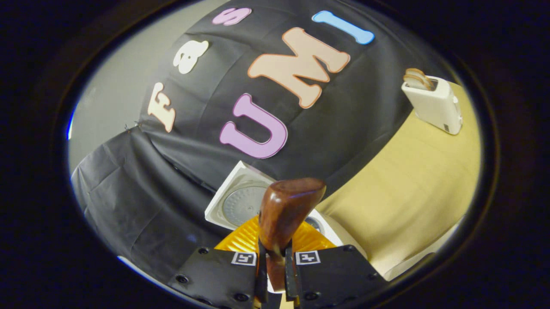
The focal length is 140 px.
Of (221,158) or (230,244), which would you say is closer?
(230,244)

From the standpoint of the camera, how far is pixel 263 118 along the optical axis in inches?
21.55

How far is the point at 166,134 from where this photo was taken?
661 mm

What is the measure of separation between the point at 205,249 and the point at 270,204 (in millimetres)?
58

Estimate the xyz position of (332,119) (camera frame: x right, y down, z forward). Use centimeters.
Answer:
(23.8, -17.6, 50.8)

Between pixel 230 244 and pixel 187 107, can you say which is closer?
pixel 230 244

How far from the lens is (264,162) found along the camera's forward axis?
2.146ft

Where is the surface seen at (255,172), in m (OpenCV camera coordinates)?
(-0.043, 0.041, 0.331)

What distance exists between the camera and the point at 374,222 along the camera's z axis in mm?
296

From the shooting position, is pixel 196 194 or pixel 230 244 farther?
pixel 196 194

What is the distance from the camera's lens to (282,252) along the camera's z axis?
0.266 feet

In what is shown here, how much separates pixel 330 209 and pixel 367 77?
2.165 feet

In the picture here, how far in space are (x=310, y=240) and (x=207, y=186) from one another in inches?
31.80

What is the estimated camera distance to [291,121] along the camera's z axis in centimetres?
54.0

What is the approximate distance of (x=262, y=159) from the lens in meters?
0.649

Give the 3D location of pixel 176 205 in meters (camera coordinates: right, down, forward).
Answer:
(-0.557, 0.310, 0.601)

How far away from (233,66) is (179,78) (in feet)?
1.096

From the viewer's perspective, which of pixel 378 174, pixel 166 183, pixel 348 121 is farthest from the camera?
pixel 166 183

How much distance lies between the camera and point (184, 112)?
572mm

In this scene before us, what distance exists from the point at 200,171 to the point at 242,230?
0.737m

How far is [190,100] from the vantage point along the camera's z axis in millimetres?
536

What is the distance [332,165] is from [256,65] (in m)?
0.606

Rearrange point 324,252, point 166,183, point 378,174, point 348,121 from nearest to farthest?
point 324,252
point 378,174
point 348,121
point 166,183
